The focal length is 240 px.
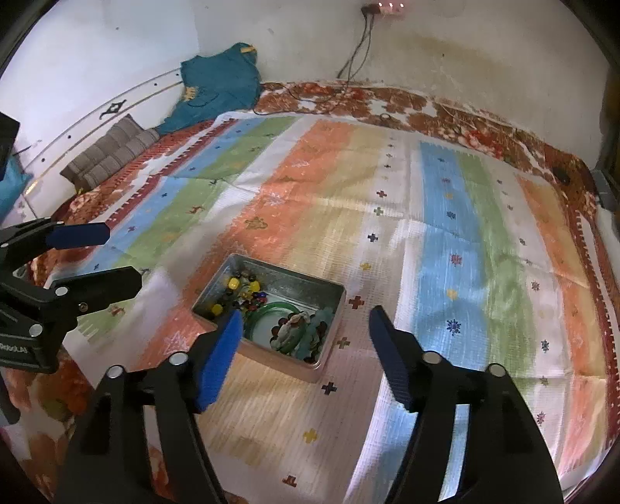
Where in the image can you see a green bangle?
(270, 306)

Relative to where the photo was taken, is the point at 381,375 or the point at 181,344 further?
the point at 181,344

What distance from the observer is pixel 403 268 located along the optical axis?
0.321 m

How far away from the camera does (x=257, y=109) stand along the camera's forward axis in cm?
78.3

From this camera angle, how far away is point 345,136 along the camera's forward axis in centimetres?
59.0

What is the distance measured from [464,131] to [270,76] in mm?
908

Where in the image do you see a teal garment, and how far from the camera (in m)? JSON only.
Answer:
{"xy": [221, 85], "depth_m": 0.790}

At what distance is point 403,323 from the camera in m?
0.263

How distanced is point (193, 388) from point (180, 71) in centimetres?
139.8

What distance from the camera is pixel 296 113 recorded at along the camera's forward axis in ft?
2.372

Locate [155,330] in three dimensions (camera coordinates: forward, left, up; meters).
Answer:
(0.260, 0.207, -0.104)

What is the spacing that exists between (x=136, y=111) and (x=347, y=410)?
48.54 inches

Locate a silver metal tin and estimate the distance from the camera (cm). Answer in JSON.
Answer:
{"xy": [297, 366], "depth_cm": 19.0}

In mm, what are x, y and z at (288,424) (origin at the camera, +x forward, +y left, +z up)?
(195, 21, -172)

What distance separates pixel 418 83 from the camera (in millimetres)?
712

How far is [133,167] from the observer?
59.1 centimetres

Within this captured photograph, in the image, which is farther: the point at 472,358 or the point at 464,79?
the point at 464,79

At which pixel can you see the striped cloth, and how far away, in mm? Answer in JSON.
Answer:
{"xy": [446, 252], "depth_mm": 333}

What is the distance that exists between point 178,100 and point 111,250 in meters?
0.950

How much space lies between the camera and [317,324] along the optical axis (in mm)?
271

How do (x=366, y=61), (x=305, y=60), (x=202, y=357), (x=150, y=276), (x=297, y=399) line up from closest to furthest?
(x=202, y=357) → (x=297, y=399) → (x=150, y=276) → (x=366, y=61) → (x=305, y=60)
